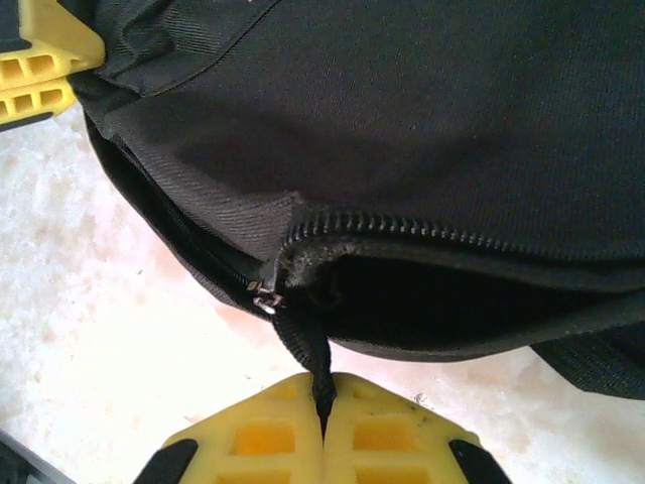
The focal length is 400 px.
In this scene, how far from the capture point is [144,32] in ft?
0.596

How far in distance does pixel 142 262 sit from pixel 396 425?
30.4 cm

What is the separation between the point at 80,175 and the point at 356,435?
419 mm

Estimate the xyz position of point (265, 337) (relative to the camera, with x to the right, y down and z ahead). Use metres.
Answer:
(-0.037, 0.059, 0.259)

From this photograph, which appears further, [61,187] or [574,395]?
[61,187]

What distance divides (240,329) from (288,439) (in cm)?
20.6

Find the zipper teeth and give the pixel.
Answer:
(424,230)

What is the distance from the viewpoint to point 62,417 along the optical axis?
0.339m

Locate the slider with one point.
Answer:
(266, 297)

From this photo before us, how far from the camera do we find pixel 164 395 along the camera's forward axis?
290mm

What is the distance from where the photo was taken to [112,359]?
32.3 cm

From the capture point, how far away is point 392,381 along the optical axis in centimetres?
21.7

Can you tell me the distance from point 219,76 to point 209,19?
1.13 inches

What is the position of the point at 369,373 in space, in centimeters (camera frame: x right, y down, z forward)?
(2.6, 7.2, 22.3)

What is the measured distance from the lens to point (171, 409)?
0.934 feet

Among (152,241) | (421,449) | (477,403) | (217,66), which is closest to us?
(421,449)

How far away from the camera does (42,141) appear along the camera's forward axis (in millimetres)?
438

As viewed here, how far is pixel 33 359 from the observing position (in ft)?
1.226
